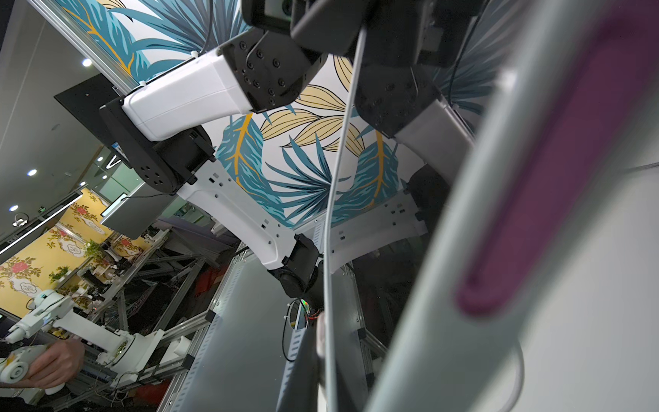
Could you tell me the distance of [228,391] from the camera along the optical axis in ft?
1.807

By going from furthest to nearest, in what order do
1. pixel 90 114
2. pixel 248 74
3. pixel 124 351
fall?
pixel 124 351 → pixel 90 114 → pixel 248 74

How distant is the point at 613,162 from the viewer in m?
0.097

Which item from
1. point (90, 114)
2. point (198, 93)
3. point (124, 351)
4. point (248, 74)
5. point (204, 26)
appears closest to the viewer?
point (248, 74)

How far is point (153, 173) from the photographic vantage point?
337mm

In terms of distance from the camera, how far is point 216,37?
555 mm

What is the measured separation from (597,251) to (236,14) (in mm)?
694

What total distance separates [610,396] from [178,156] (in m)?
0.510

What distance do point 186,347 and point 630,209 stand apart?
99.8 centimetres

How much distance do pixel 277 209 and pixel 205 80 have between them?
0.599 metres

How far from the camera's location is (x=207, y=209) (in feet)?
1.283

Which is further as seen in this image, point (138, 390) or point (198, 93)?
point (138, 390)

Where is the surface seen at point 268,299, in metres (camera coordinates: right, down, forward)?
(-0.159, 0.225, 0.680)

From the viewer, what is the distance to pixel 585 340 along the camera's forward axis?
26.2cm

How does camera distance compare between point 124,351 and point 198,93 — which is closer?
point 198,93

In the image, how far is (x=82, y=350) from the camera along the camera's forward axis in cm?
78.9

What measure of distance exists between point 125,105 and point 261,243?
0.253 m

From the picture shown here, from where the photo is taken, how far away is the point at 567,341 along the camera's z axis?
27.0 centimetres

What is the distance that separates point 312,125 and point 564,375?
58.8 cm

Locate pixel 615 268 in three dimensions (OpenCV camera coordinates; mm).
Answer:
(303, 62, 281)

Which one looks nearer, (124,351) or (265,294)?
(265,294)

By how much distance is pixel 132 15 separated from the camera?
55.0 cm

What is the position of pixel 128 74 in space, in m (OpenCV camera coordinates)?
(-0.514, -0.314, 0.634)
